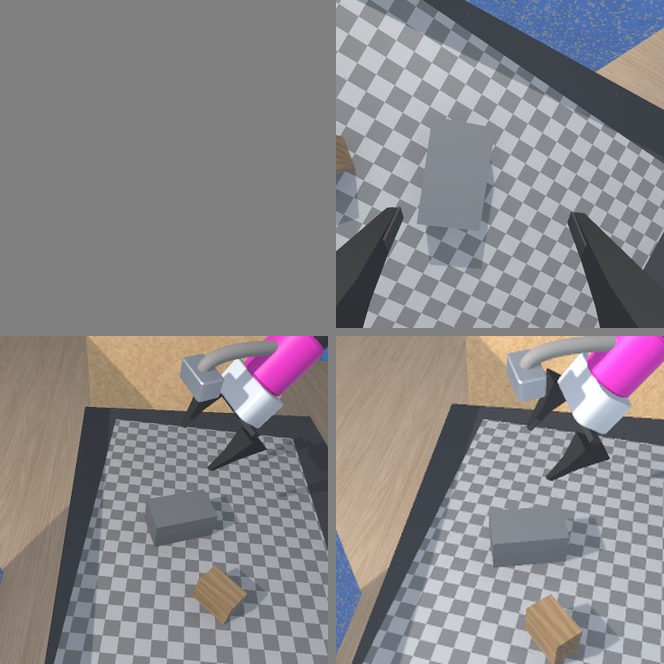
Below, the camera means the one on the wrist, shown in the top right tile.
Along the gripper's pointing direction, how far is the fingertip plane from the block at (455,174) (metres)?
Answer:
About 0.09 m.
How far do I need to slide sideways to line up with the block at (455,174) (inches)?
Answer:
Left: 1 in.
